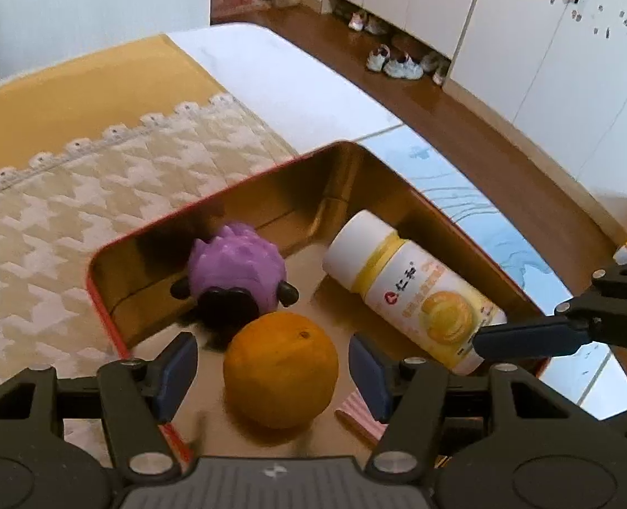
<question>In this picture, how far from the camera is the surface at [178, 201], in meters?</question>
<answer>0.285 m</answer>
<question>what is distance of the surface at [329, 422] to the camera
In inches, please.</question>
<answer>8.3 in</answer>
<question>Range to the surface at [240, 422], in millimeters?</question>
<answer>203 mm</answer>
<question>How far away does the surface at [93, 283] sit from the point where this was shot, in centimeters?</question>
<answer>17.2 cm</answer>
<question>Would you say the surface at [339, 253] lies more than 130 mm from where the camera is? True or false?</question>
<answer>true</answer>
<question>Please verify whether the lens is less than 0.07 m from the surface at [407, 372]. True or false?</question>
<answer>false</answer>
